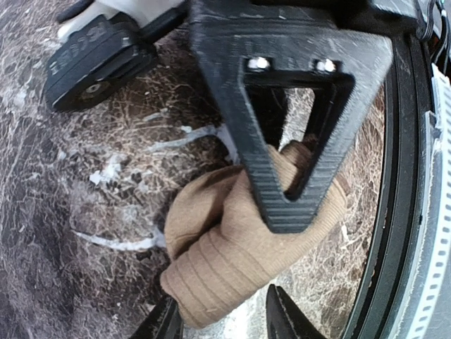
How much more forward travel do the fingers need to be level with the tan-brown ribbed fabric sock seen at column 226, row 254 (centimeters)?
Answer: 0.6 cm
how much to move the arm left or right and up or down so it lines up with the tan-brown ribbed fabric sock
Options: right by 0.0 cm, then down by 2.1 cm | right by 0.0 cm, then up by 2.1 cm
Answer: right by 0.0 cm, then up by 2.1 cm
